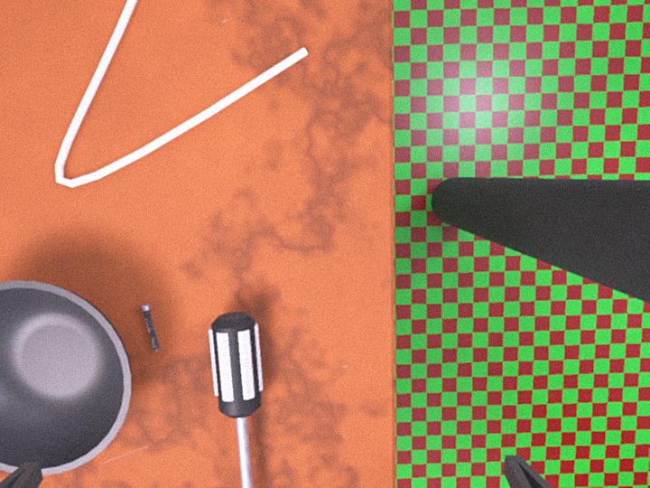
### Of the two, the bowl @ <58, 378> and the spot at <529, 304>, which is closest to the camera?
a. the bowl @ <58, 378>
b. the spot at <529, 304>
a

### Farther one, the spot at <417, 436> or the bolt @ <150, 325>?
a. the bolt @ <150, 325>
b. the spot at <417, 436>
b

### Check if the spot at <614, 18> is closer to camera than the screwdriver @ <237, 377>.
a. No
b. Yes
a

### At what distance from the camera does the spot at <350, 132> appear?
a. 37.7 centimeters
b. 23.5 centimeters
b

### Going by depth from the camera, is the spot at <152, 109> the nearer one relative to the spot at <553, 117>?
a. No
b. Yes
b

